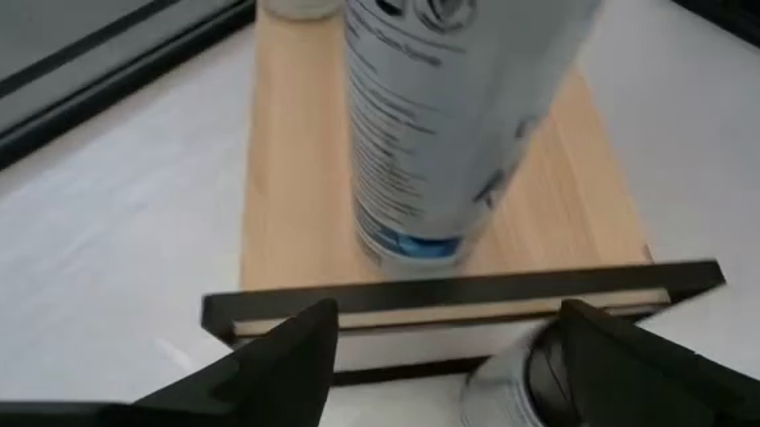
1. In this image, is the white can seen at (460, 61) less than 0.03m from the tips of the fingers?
No.
